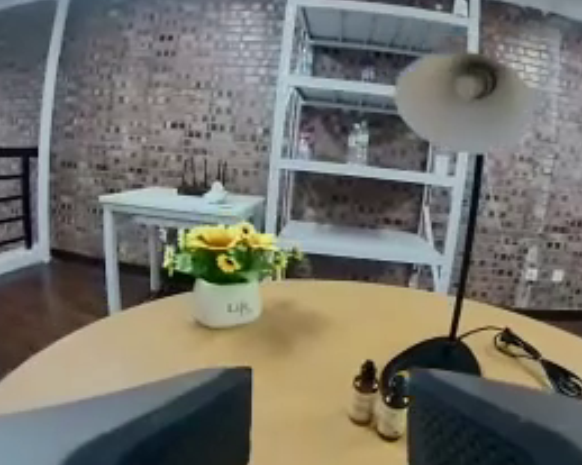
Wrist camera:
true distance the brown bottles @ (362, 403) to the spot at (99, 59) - 3.17 meters
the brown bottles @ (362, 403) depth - 0.37 meters
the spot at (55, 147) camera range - 2.72 meters
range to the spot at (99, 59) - 2.49 meters
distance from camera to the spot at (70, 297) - 2.24 meters
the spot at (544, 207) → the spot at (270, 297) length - 2.36 meters
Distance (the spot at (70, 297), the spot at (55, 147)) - 1.40 meters
